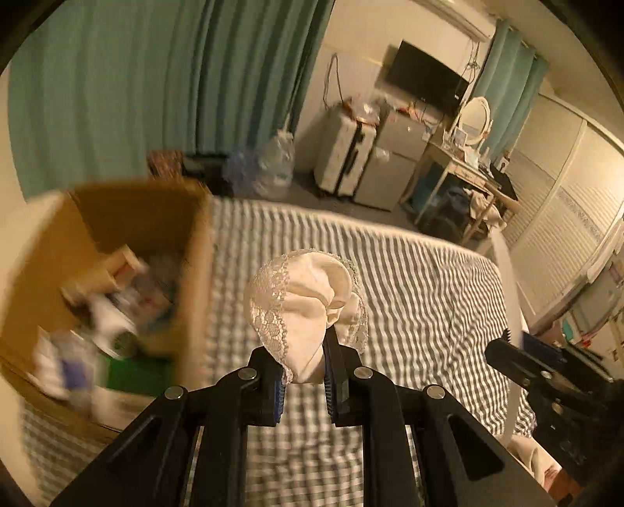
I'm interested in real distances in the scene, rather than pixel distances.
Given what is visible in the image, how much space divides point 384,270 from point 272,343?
42.4 cm

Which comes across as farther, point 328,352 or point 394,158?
point 394,158

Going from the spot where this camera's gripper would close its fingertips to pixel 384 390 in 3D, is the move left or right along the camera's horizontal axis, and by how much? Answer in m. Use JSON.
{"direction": "right", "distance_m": 0.027}

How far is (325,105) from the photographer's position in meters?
1.570

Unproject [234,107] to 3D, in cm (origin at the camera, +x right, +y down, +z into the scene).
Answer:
(-54.7, -128.3, 156.9)

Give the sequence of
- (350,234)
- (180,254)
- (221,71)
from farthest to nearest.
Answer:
(221,71) > (350,234) > (180,254)

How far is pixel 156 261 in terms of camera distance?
311mm

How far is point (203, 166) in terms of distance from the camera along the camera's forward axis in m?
1.603

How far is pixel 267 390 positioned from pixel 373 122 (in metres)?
1.710

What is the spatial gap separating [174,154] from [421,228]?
2.037 metres

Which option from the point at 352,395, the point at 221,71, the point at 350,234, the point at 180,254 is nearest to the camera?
the point at 352,395

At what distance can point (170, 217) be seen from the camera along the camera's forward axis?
0.293 m

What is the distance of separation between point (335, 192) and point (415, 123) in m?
0.822

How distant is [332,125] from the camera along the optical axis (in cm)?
149.4

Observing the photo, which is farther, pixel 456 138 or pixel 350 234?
pixel 456 138

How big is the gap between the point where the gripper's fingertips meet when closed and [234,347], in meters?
0.225

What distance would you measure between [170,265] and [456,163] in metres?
1.946

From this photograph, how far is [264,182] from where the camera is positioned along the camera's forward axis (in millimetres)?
1510

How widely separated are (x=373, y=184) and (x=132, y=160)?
1.611 m

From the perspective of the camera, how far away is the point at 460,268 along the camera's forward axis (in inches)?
21.25

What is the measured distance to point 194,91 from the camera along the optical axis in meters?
1.355

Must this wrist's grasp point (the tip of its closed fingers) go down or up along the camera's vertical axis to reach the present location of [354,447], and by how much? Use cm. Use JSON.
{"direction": "down", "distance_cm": 21.3}

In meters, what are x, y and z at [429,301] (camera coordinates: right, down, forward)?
(0.269, 0.074, 0.455)

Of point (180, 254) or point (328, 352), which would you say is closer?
point (328, 352)

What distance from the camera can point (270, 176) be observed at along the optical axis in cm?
147.3

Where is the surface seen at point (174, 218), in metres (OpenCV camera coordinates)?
(-0.178, -0.067, 0.295)

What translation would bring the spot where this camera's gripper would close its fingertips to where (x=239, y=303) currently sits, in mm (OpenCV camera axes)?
(-98, 22, 233)
